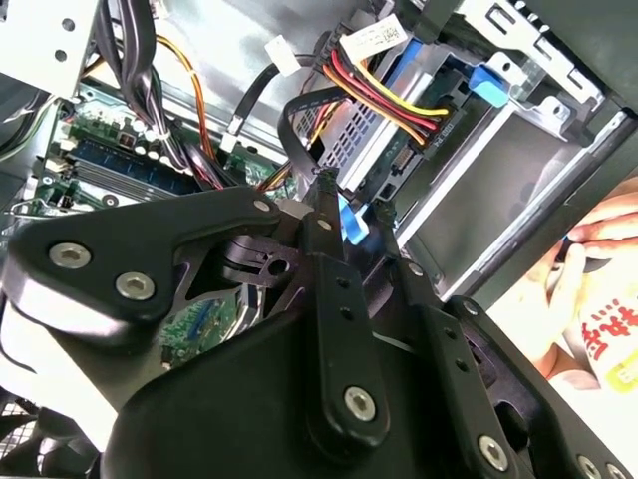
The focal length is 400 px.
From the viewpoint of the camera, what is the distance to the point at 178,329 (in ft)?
1.31

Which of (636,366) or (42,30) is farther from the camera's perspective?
(636,366)

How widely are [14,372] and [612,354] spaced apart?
695 millimetres

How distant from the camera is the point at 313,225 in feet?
0.38

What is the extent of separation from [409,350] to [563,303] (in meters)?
0.40

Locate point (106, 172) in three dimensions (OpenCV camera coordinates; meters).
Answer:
(-0.141, -0.044, 0.263)

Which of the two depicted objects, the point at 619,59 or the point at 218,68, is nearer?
the point at 619,59

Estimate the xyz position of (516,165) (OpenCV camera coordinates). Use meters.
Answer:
(0.115, -0.042, 0.228)

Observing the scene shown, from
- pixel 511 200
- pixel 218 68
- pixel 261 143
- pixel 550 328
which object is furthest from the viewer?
pixel 550 328

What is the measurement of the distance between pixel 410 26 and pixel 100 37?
0.13m

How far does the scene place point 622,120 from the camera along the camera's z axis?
17.0 cm

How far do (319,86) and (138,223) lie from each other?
21.7 centimetres

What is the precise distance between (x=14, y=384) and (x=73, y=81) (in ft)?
0.33

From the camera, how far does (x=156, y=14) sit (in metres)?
0.25

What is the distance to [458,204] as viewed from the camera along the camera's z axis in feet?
0.86

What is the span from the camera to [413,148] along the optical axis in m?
0.17

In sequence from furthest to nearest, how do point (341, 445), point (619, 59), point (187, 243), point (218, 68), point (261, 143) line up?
point (261, 143) > point (218, 68) > point (619, 59) > point (187, 243) > point (341, 445)

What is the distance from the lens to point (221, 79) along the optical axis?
285 millimetres

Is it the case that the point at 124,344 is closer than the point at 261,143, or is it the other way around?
the point at 124,344

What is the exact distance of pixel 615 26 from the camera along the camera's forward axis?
5.53 inches

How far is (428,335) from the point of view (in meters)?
0.09

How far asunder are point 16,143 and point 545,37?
31.2 centimetres

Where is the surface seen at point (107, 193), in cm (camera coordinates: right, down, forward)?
(-16.2, -3.4, 30.3)
